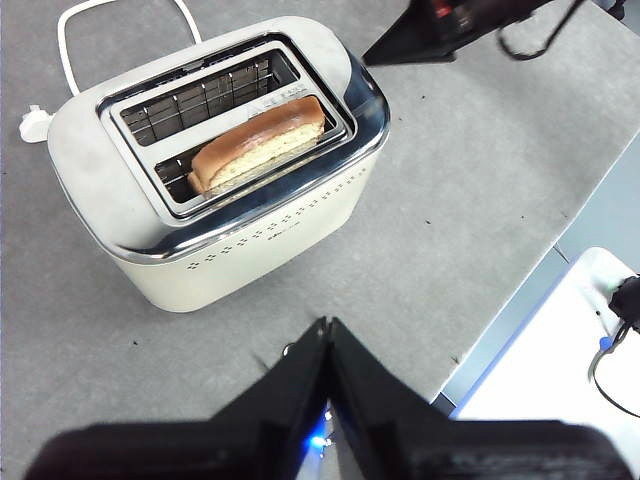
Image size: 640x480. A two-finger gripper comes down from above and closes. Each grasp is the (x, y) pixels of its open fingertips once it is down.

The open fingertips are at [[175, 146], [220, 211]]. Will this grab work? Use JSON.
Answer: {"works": false, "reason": "slips"}

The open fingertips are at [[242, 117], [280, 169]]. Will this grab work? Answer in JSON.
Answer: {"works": true}

